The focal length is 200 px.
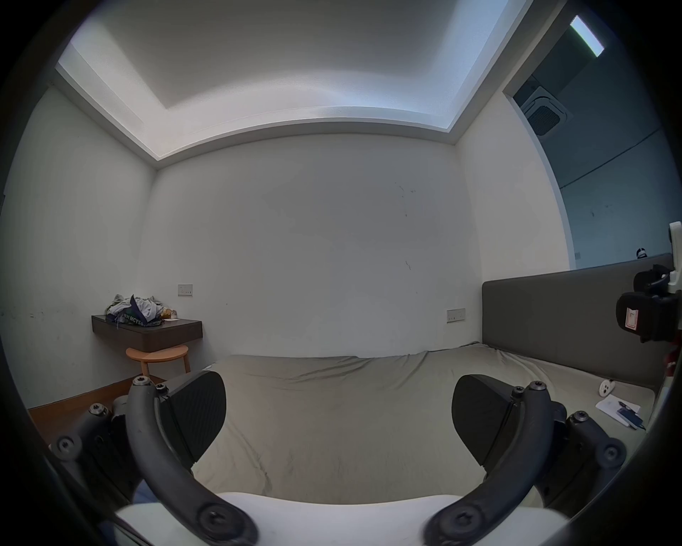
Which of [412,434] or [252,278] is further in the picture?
[252,278]

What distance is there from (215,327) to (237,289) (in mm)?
371

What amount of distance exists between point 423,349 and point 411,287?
0.48m

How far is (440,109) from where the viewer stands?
4.779ft

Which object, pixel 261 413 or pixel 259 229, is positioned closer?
pixel 261 413

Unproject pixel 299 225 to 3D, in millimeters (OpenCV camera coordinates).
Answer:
(-304, -359, 1444)

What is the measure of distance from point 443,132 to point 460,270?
1290 millimetres

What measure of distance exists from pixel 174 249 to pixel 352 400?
72.14 inches

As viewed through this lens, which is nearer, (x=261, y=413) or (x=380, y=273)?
(x=261, y=413)

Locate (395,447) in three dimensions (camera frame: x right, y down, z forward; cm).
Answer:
(16.1, 51.2, 43.9)

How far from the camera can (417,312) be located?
4.592 ft

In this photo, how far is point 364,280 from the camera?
141.4 centimetres

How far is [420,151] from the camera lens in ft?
5.07

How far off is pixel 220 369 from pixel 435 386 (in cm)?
120.9

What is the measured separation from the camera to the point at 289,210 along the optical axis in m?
1.45

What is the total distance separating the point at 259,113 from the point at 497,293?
8.616ft

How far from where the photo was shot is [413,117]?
148.7 cm

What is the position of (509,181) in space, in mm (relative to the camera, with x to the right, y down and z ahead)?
(1187, -654, 1007)

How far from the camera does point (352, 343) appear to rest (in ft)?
4.49

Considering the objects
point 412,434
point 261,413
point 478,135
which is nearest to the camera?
point 412,434

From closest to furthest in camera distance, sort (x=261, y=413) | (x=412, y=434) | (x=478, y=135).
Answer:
1. (x=412, y=434)
2. (x=261, y=413)
3. (x=478, y=135)

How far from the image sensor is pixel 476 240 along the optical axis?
1.46 metres

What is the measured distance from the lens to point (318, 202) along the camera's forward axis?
146.6 cm
